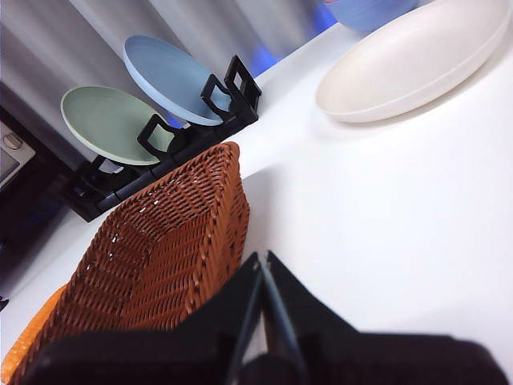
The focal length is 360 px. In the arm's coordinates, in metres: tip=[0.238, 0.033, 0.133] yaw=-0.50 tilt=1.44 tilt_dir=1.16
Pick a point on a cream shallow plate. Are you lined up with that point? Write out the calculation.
Cream shallow plate: pixel (409, 59)
Where the gripper would land if lowered straight down: below the picture
Gap right in the picture ≈ 0.147 m
Gap up in the picture ≈ 0.352 m
Picture right, in the arm's axes = (cos(yaw), sin(yaw)) = (cos(-0.50), sin(-0.50)) = (0.878, -0.479)
Picture up, in the arm's axes = (-sin(yaw), cos(yaw)) = (0.479, 0.878)
Move = gap right · picture right + gap up · picture up = 0.147 · (0.878, -0.479) + 0.352 · (0.479, 0.878) = (0.298, 0.239) m
Target = tip + move = (0.238, 0.033) + (0.298, 0.239) = (0.536, 0.272) m
Distance to move = √(0.298² + 0.239²) = 0.382 m
Lined up (within 0.02 m)? 0.382 ≥ 0.02, so no
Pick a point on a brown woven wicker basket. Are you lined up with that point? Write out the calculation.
Brown woven wicker basket: pixel (160, 249)
Where the gripper would land if lowered straight down: below the picture
Gap right in the picture ≈ -0.196 m
Gap up in the picture ≈ 0.235 m
Picture right, in the arm's axes = (cos(yaw), sin(yaw)) = (cos(-0.50), sin(-0.50)) = (0.878, -0.479)
Picture up, in the arm's axes = (-sin(yaw), cos(yaw)) = (0.479, 0.878)
Move = gap right · picture right + gap up · picture up = -0.196 · (0.878, -0.479) + 0.235 · (0.479, 0.878) = (-0.060, 0.300) m
Target = tip + move = (0.238, 0.033) + (-0.060, 0.300) = (0.178, 0.333) m
Distance to move = √((-0.060)² + 0.300²) = 0.306 m
Lined up (within 0.02 m)? 0.306 ≥ 0.02, so no
